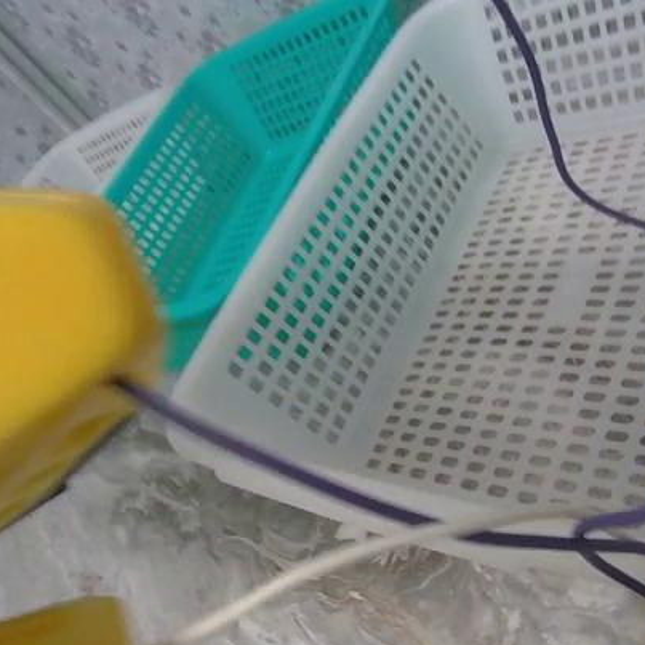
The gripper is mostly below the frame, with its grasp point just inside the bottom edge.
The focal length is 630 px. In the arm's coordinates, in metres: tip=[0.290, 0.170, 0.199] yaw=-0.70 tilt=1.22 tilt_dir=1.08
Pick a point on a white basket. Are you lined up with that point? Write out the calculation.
White basket: pixel (442, 335)
Spot straight below the gripper: (390, 621)
Gap right in the image ~ -0.052 m, after correcting for the viewing angle (in raw pixels, the point is right of the landing spot)
Gap up in the image ~ 0.237 m
Image right, in the arm's axes = (cos(yaw), sin(yaw)) = (cos(-0.70), sin(-0.70)) = (0.765, -0.644)
Image up, in the arm's axes = (-sin(yaw), cos(yaw)) = (0.644, 0.765)
Move = gap right * image right + gap up * image up = -0.052 * (0.765, -0.644) + 0.237 * (0.644, 0.765) = (0.113, 0.215) m
Goal = tip + move = (0.290, 0.170) + (0.113, 0.215) = (0.403, 0.385) m
Length of the move = sqrt(0.113**2 + 0.215**2) = 0.243 m
Lined up (within 0.02 m)? 0.243 >= 0.02, so no
